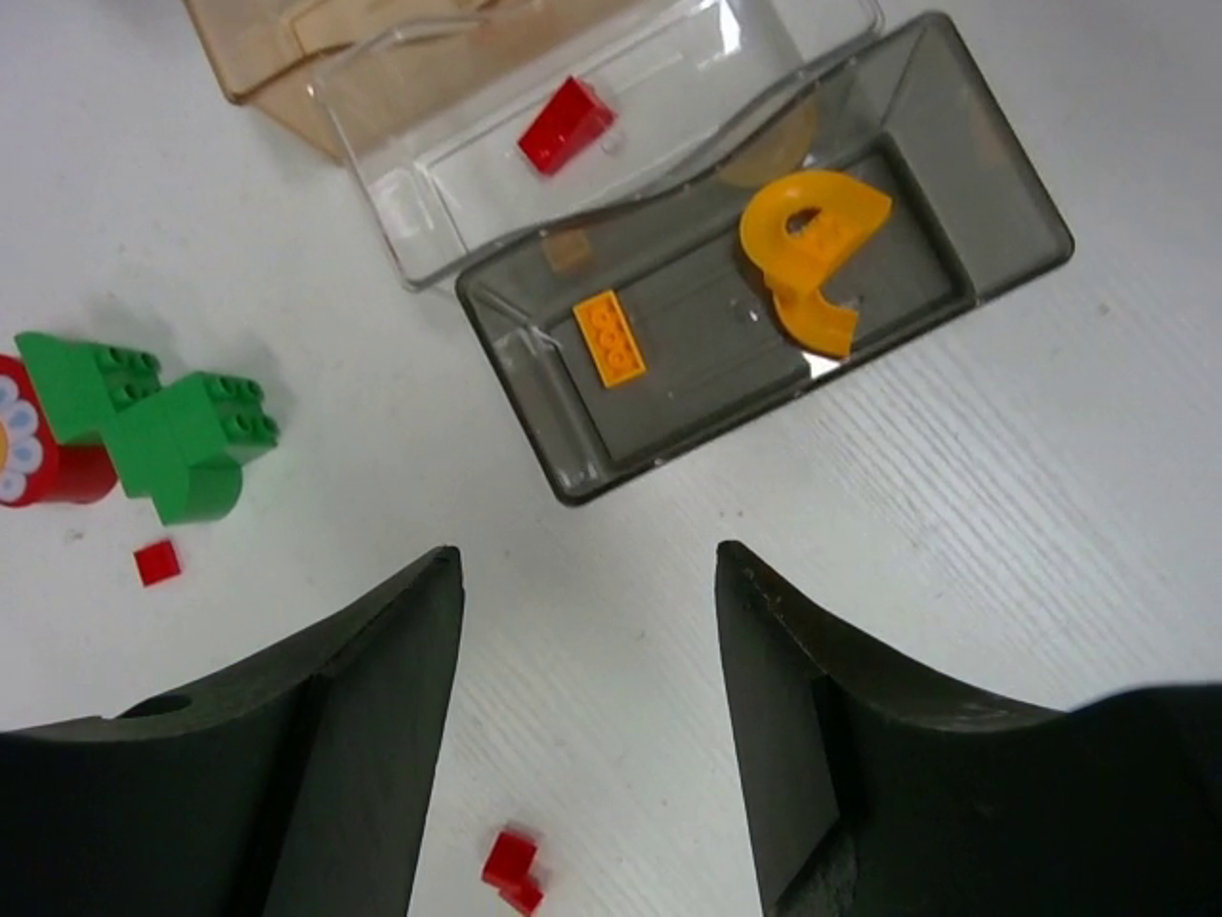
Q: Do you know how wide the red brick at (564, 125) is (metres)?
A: About 0.020 m across.
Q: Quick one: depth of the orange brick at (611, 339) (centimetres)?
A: About 27.8 cm.
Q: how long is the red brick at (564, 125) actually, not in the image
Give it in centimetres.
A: Around 3.3 cm, longest side.
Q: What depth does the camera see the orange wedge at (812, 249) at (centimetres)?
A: Approximately 25.6 cm.
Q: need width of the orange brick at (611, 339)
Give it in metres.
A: Maybe 0.017 m.
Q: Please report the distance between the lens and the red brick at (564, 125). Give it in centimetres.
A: It's about 27.2 cm away.
